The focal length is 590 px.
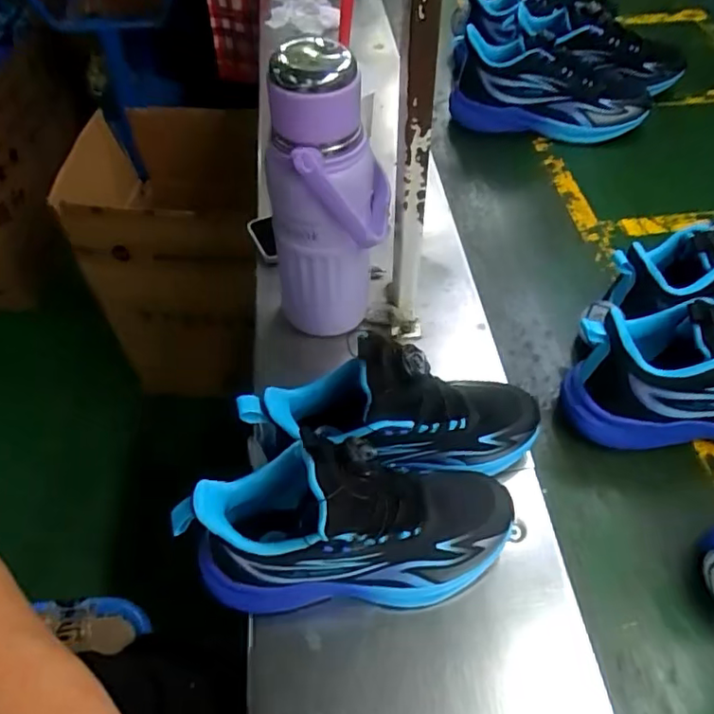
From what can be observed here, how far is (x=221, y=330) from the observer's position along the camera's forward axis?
124.3 cm

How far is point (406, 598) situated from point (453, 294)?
33.7cm

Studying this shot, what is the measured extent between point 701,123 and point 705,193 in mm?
120

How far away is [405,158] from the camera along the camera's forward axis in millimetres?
457

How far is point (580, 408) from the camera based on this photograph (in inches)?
20.18

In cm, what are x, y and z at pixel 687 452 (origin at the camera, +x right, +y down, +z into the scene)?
(29.9, 8.6, 53.1)

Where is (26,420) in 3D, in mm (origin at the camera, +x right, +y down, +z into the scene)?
(-883, 171, 1568)

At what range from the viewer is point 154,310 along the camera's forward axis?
1.213m

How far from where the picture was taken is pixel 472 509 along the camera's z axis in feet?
1.376

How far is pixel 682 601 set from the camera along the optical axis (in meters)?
0.458

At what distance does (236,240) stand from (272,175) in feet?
2.006

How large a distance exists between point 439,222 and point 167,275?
63.2cm

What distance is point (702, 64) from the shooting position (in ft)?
3.543

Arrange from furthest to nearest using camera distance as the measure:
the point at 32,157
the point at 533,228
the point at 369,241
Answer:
the point at 32,157, the point at 533,228, the point at 369,241

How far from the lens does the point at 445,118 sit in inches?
37.07

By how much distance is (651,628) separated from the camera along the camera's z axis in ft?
1.445

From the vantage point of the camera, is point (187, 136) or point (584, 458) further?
point (187, 136)

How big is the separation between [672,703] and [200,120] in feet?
4.236

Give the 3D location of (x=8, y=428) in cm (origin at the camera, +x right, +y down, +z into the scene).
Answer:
(-92.7, 19.0, 156.1)

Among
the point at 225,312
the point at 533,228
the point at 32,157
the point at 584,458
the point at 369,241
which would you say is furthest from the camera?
the point at 32,157

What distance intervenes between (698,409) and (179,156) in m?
1.225

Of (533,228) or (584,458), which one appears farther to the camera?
(533,228)

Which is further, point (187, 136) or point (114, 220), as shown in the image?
point (187, 136)
